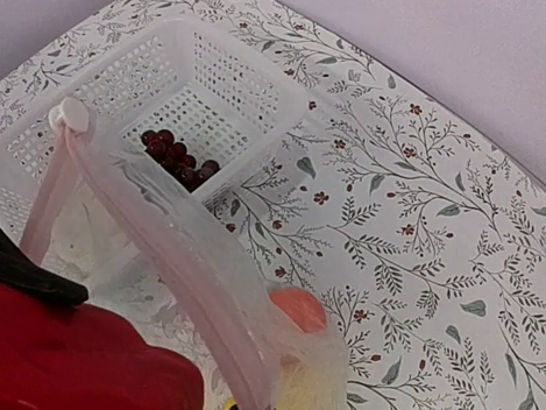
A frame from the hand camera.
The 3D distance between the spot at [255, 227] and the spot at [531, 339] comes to 344 mm.
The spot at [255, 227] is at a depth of 447 mm.
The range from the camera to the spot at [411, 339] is 378 mm.
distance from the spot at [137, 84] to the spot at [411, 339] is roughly 464 mm
